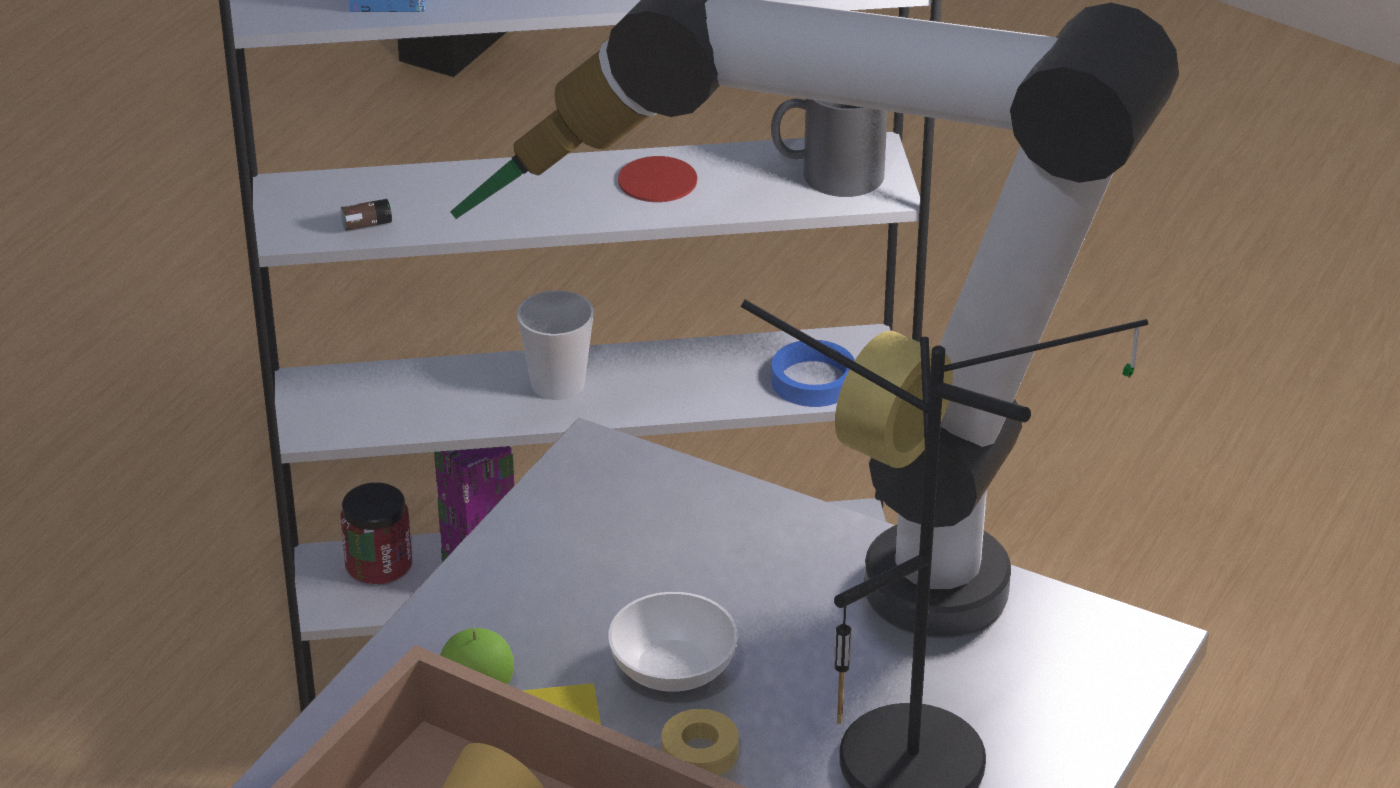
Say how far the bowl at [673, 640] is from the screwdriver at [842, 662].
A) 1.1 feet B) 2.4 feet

A)

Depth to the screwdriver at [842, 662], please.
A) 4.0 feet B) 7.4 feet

B)

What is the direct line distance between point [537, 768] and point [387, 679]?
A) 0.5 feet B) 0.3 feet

A)

